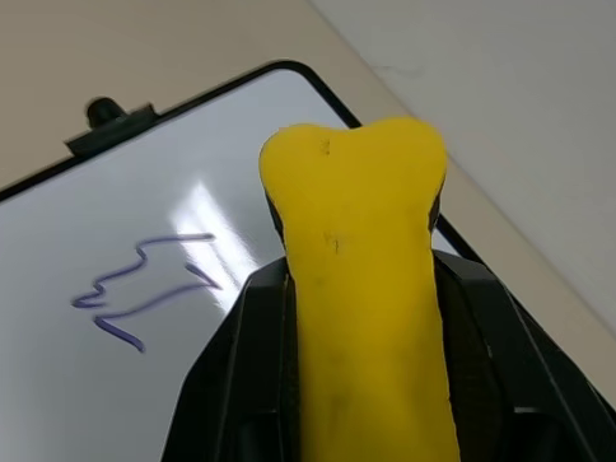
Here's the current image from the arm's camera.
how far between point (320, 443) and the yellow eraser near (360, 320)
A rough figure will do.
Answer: roughly 2 cm
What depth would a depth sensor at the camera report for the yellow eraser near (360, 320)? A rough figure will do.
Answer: roughly 8 cm
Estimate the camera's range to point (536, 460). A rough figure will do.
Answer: roughly 6 cm
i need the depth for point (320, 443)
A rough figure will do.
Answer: roughly 8 cm
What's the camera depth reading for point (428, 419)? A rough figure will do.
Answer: roughly 8 cm
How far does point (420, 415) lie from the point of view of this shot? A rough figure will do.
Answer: roughly 8 cm
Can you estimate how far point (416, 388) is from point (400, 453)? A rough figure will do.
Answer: roughly 1 cm
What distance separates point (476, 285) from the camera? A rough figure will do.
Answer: roughly 8 cm
